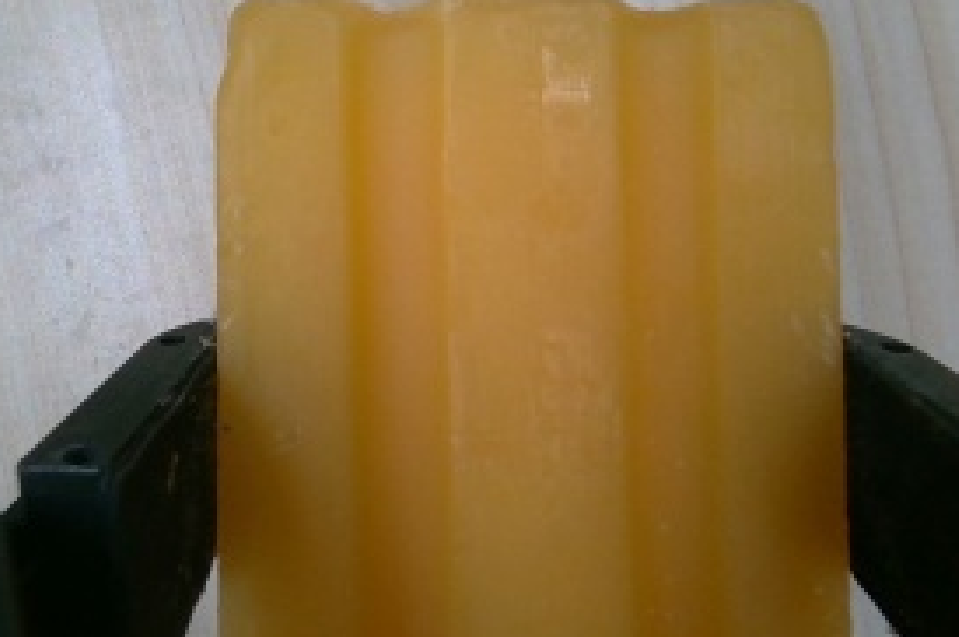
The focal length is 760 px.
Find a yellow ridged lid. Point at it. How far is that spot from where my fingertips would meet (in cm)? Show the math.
Where the fingertips would meet: at (503, 348), depth ≈ 11.2 cm
Yellow ridged lid: at (537, 372), depth ≈ 7.6 cm
Ahead = object depth - fingertip depth = 7.6 - 11.2 = -3.6 cm
Right of the fingertips ≈ 0.1 cm
Down from the fingertips ≈ 0.0 cm
Straight-line distance = sqrt(ahead^2 + right^2 + down^2) = sqrt((-3.6)^2 + 0.1^2 + 0.0^2) = 3.6 cm
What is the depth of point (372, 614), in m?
0.079
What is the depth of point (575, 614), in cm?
7.6
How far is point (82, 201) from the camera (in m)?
0.170
